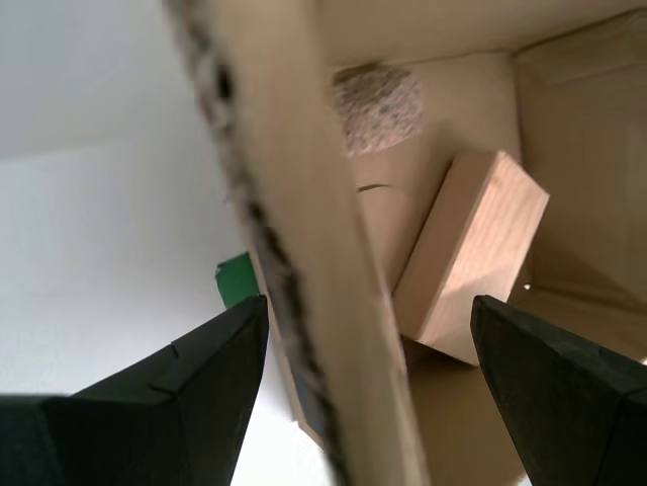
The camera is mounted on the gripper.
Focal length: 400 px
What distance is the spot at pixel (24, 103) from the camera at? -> Its depth is about 0.152 meters.
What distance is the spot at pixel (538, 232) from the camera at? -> Its depth is about 0.312 meters.
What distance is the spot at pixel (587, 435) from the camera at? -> Its depth is about 0.065 meters.
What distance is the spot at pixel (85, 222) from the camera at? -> Its depth is about 0.167 meters.
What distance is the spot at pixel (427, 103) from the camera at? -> Its depth is about 0.249 meters.
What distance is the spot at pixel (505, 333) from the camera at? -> Its depth is about 0.087 meters.
